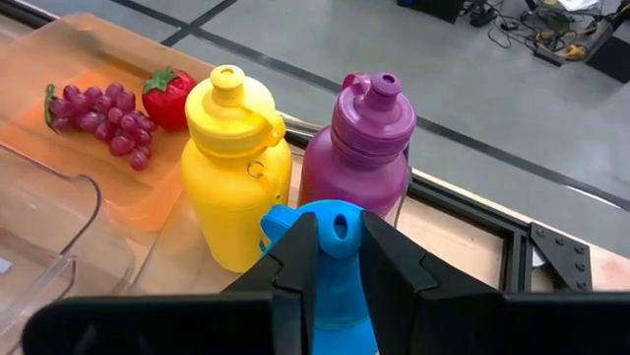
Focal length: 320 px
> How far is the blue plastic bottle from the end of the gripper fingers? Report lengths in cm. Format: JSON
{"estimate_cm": 3.8}
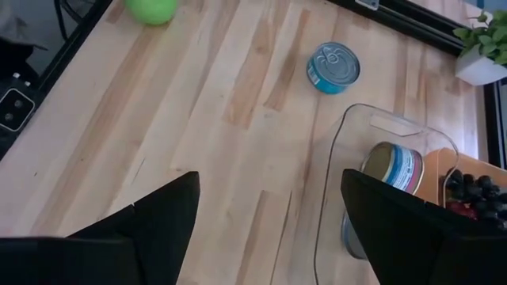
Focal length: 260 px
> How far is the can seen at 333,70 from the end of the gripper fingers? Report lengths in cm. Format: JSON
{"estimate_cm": 36.9}
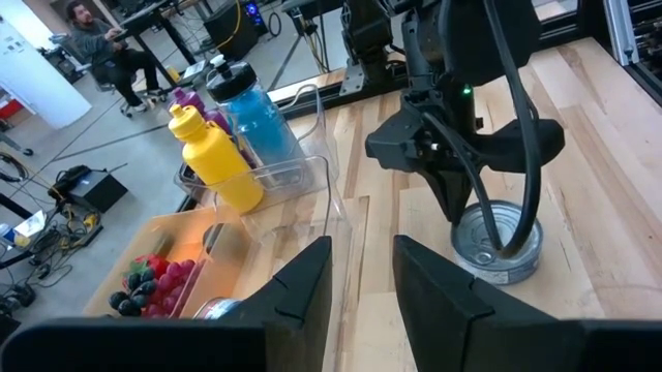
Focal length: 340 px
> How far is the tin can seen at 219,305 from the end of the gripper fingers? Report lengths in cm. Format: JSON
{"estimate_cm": 28.0}
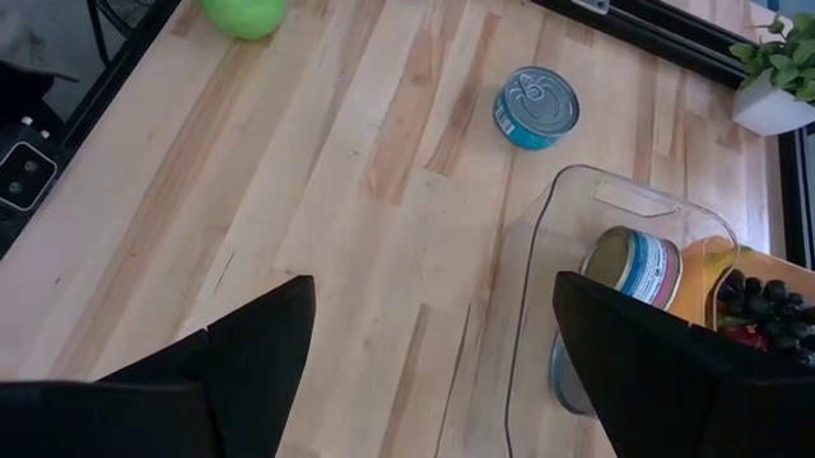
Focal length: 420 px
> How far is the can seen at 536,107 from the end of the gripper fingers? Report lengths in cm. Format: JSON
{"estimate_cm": 37.1}
